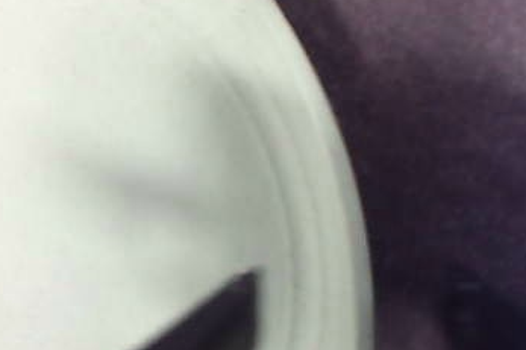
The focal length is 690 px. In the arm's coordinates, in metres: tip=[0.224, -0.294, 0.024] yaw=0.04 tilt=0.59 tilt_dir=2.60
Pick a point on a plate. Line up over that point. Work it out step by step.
Plate: pixel (56, 118)
Going straight down, the gripper lands at: (353, 288)
Gap right in the picture: about -0.084 m
Gap up in the picture: about 0.032 m
Picture right, in the arm's axes = (cos(yaw), sin(yaw)) = (cos(0.04), sin(0.04)) = (0.999, 0.040)
Picture up, in the arm's axes = (-sin(yaw), cos(yaw)) = (-0.040, 0.999)
Move = gap right * picture right + gap up * picture up = -0.084 * (0.999, 0.040) + 0.032 * (-0.040, 0.999) = (-0.085, 0.029) m
Target = tip + move = (0.224, -0.294) + (-0.085, 0.029) = (0.139, -0.265) m
Length of the move = sqrt((-0.085)^2 + 0.029^2) = 0.090 m
Lined up to begin with (within 0.02 m)? 0.090 >= 0.02, so no
